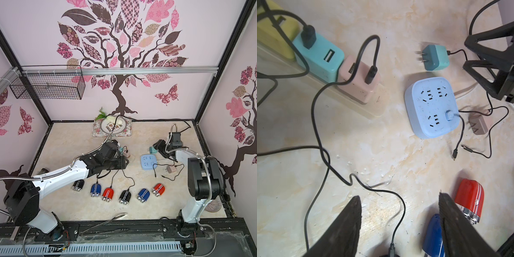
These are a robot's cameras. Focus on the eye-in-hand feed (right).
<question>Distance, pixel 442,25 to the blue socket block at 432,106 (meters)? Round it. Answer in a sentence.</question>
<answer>It's about 0.21 m.</answer>
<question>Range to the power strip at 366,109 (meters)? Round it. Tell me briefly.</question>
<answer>0.20 m.</answer>
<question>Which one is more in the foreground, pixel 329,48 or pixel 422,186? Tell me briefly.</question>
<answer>Pixel 329,48, I think.</answer>
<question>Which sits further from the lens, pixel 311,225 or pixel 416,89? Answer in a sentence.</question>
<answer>Pixel 416,89 is further.</answer>
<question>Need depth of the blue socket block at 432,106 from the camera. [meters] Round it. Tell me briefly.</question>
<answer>Depth: 0.24 m.</answer>
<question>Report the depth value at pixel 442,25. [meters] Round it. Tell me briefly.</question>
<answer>Close to 0.32 m.</answer>
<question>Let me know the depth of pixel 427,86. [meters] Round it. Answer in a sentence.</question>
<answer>That's 0.24 m.</answer>
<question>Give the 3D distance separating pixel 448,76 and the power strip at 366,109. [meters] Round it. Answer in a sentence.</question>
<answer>They're about 0.22 m apart.</answer>
